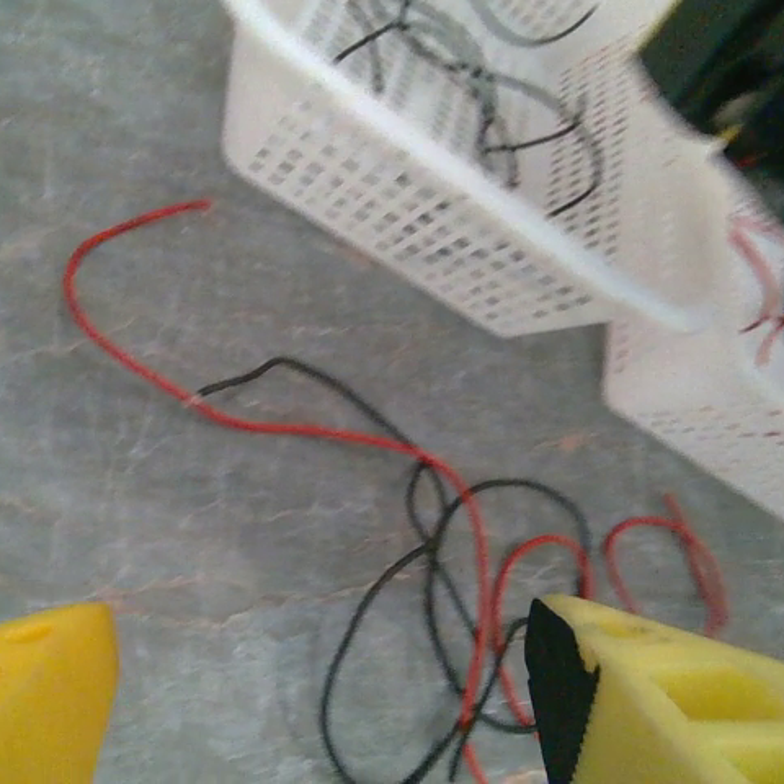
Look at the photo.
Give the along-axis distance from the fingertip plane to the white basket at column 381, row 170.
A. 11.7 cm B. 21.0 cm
B.
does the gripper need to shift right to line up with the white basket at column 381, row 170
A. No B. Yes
B.
